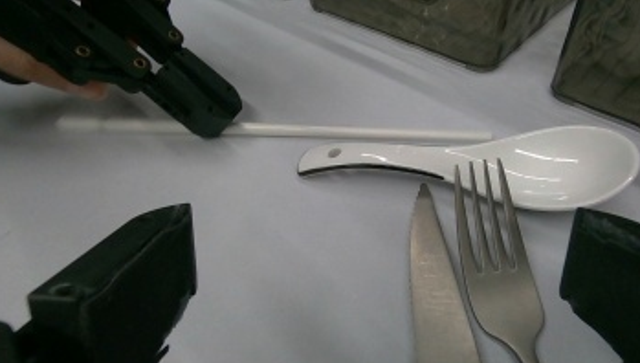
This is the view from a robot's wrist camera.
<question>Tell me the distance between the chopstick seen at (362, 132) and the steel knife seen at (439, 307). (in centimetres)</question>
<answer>Approx. 9.5 centimetres.</answer>
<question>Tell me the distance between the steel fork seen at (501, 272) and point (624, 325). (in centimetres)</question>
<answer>Approx. 6.9 centimetres.</answer>
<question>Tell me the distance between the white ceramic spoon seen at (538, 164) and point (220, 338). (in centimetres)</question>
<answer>Approx. 14.1 centimetres.</answer>
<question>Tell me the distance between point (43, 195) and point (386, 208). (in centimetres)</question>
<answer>Approx. 18.2 centimetres.</answer>
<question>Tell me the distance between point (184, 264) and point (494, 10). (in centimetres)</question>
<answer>Approx. 18.6 centimetres.</answer>
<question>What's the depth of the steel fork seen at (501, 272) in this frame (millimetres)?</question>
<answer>Approx. 139 millimetres.</answer>
